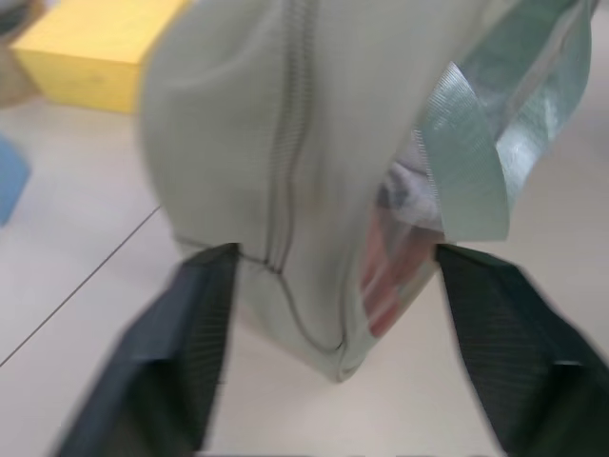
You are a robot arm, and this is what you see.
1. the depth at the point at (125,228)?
23.7 cm
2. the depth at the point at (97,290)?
21.6 cm
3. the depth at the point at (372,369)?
18.7 cm
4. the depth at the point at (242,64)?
8.2 cm
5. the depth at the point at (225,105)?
9.1 cm
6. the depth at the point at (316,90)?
8.4 cm
